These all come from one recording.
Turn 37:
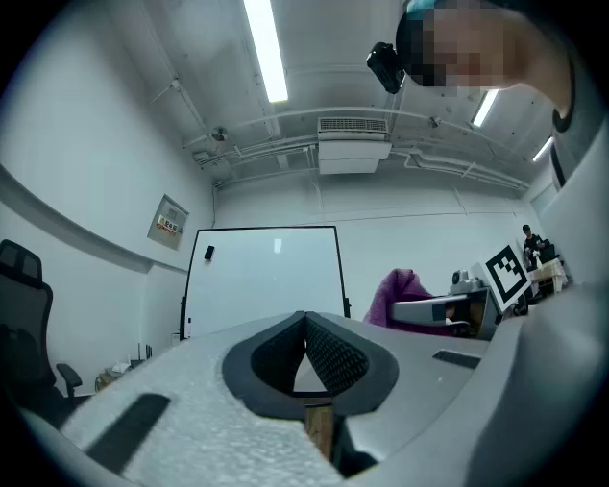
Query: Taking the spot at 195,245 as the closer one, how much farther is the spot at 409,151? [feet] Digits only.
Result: 1.7
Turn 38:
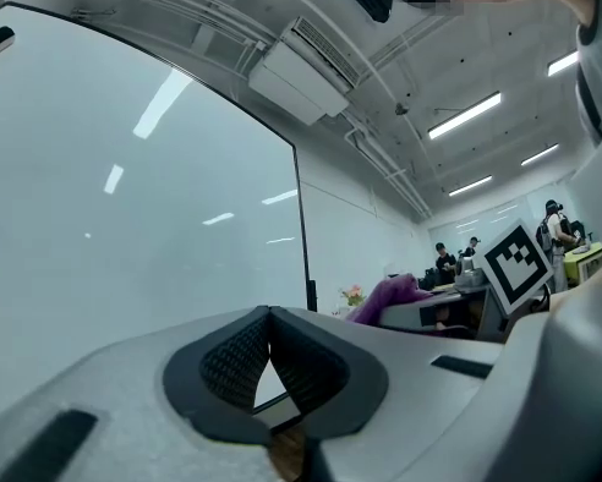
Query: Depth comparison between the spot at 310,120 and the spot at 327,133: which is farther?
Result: spot at 327,133
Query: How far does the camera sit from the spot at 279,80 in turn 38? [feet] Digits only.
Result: 4.3
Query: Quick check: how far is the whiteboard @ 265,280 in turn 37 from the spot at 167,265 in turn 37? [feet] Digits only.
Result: 4.5
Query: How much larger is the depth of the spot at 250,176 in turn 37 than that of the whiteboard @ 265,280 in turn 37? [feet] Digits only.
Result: 4.1
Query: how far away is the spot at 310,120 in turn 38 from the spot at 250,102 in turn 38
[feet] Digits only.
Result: 2.3
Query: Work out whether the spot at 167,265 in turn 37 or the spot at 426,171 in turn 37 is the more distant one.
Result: spot at 426,171 in turn 37
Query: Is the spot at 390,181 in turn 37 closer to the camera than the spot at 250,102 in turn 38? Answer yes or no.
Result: no
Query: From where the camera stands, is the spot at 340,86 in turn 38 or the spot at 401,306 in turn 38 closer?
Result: spot at 401,306 in turn 38
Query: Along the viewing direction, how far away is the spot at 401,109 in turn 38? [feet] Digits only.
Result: 5.6
